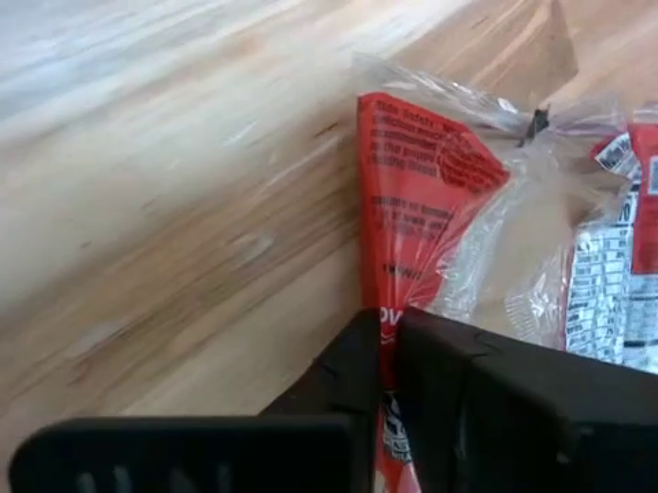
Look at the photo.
Q1. In this picture, how far from the camera is the popcorn bags at pixel (x=557, y=234) in centimetres? A rough figure will do. Just the number.
A1. 13

Q2. Need depth of pixel (x=3, y=138) from the camera. Give it in centimetres. A rough figure will do. Just the number.
A2. 8

Q3. From where the camera sits, does pixel (x=189, y=369) lie nearer than pixel (x=583, y=347)? True or false?
A3. true

Q4. Camera-wise, pixel (x=313, y=211) or pixel (x=572, y=78), which is closer?
A4. pixel (x=313, y=211)

Q5. Could you tell me how far apart pixel (x=3, y=138) and the popcorn bags at pixel (x=557, y=234) really are in centimetres? A rough figure will do. Just the number.
A5. 13

